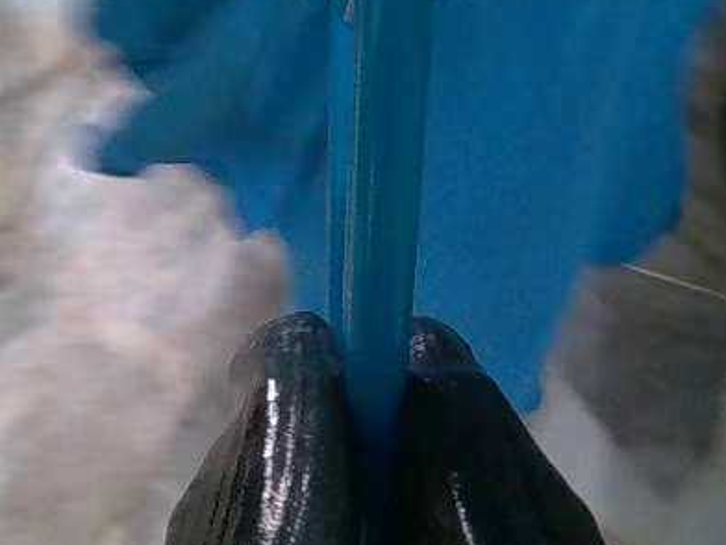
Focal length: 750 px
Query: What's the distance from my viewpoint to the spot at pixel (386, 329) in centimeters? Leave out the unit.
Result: 7.5
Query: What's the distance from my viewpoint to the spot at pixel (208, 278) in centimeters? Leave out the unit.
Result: 78.0
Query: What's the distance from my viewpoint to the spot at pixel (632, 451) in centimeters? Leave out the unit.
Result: 81.9
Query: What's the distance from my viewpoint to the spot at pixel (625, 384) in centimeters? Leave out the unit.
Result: 83.9
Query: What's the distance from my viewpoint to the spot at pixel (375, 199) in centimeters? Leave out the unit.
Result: 7.1
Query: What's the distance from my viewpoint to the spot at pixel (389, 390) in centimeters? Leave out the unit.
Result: 7.6
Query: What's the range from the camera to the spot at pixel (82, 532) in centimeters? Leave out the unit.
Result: 65.4
